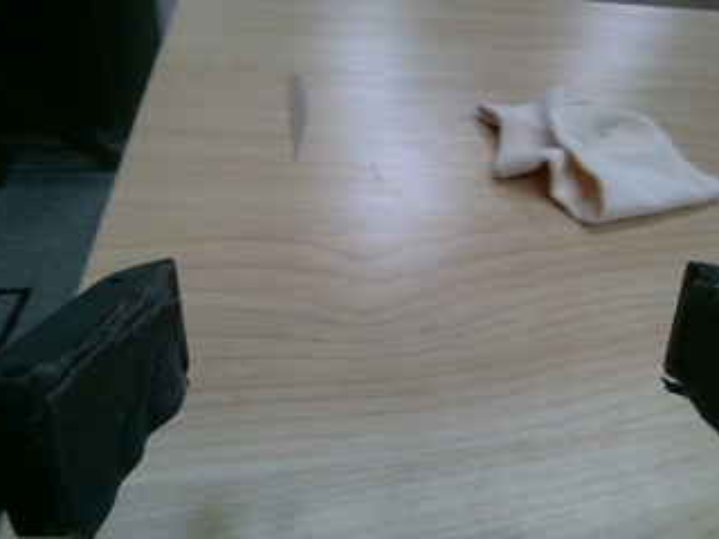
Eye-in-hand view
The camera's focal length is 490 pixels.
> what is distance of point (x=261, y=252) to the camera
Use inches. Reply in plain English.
Somewhere near 6.7 inches.
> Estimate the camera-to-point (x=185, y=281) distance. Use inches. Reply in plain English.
It's roughly 6.2 inches from the lens.
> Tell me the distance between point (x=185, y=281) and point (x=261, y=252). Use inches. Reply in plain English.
It's about 1.1 inches.
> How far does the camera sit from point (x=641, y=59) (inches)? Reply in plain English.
Depth: 14.2 inches.
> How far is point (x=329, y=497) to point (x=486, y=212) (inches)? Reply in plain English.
Around 5.1 inches.
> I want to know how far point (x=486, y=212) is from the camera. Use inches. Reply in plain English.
Around 7.9 inches.
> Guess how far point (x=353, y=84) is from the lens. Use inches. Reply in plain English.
It's about 10.8 inches away.
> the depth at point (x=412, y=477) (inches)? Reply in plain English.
It's about 4.7 inches away.
